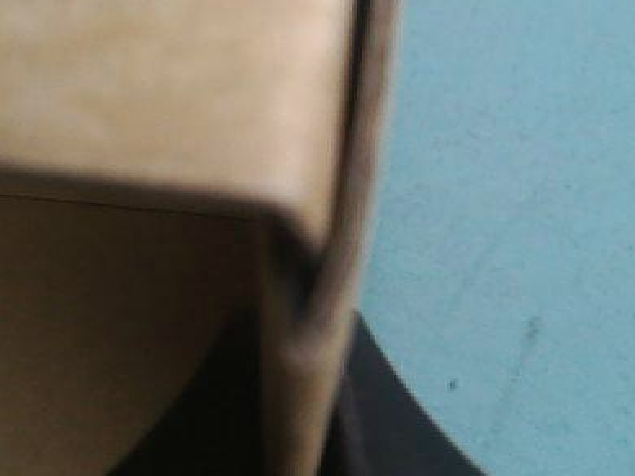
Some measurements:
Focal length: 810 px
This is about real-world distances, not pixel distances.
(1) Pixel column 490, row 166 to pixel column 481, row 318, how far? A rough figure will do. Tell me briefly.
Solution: Straight line: 6cm.
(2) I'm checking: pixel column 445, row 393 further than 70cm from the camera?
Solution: No
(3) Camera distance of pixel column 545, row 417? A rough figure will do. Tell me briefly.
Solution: Maybe 31cm.
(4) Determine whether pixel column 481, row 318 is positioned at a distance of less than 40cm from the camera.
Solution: Yes
